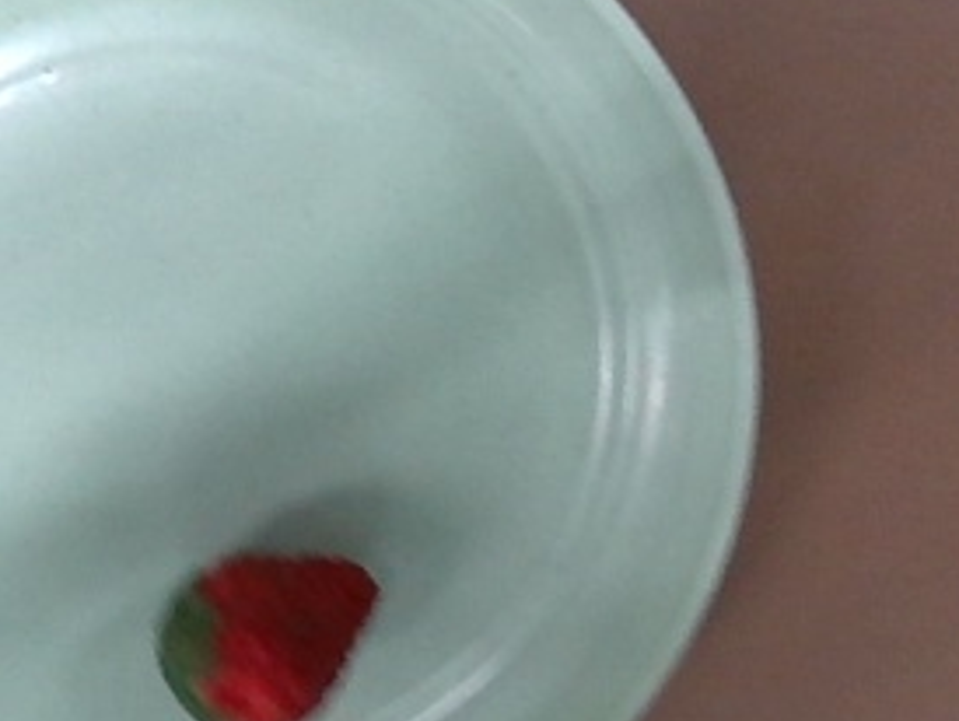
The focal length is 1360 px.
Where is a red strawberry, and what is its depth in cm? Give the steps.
Location: (253, 645)
Edges: (159, 644), (351, 644)
Apparent size = 351 − 159 = 192 px
True size ≈ 3.3 cm
Distance = focal length × true size / apparent size = 1360 × 3.3 / 192 = 23.4 cm
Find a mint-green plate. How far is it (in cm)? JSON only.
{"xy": [120, 190], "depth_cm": 23.0}
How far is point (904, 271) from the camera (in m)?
0.255
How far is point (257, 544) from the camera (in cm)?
24.7
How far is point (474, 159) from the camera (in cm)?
23.4
